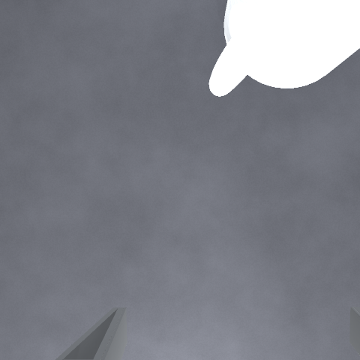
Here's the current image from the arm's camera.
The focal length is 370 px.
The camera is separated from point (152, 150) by 24.9 cm.
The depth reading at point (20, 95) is 25.2 cm.
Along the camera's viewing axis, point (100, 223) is 24.9 cm out.
